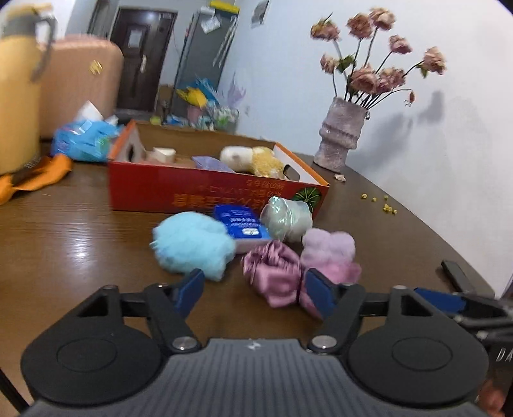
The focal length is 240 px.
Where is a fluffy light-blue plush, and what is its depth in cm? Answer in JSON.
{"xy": [189, 241], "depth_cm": 22.2}
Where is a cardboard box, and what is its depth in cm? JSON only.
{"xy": [139, 186], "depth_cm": 26.8}
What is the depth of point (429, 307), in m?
0.07
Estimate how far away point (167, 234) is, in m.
0.22
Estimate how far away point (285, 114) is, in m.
1.40
